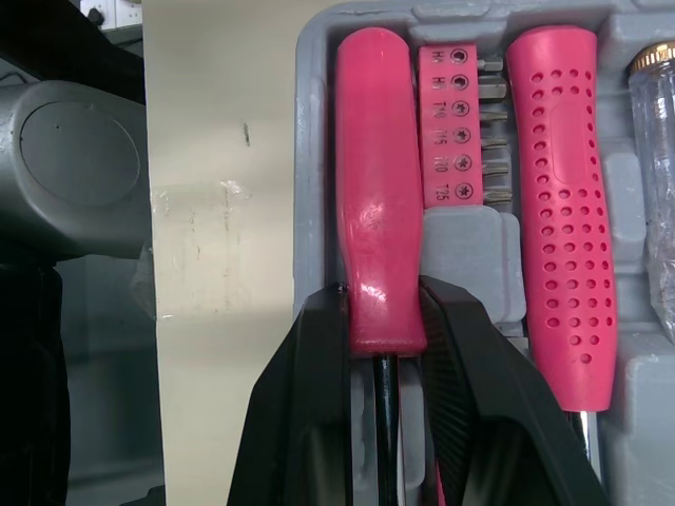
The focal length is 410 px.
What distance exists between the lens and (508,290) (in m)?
0.11

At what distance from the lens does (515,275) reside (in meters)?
0.11

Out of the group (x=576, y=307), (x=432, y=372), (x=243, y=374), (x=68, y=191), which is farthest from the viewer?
(x=68, y=191)

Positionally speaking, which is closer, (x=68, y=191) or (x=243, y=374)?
(x=243, y=374)

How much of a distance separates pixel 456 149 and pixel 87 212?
193mm

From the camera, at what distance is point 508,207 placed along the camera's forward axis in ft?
0.38

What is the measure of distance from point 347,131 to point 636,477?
11.4cm

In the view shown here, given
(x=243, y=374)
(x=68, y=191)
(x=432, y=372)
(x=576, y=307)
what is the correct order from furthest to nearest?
(x=68, y=191), (x=243, y=374), (x=576, y=307), (x=432, y=372)

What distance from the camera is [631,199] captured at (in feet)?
0.37

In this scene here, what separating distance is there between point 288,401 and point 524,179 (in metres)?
0.09

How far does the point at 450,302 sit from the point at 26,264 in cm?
22.5

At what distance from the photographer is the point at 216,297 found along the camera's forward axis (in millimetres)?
133

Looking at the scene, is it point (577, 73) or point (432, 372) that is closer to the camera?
point (432, 372)

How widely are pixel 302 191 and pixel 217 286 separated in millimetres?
47

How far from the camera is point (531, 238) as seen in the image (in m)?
0.11

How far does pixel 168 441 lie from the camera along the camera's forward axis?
129mm

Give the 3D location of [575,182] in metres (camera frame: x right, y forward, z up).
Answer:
(0.062, 0.108, 0.019)

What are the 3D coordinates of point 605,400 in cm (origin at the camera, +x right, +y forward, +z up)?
(6.8, 10.4, -3.7)

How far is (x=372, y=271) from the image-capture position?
92 mm

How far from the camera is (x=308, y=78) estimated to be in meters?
0.11

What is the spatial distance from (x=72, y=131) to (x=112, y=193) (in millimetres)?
36

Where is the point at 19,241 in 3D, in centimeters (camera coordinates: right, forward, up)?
(-16.6, 21.6, 0.7)
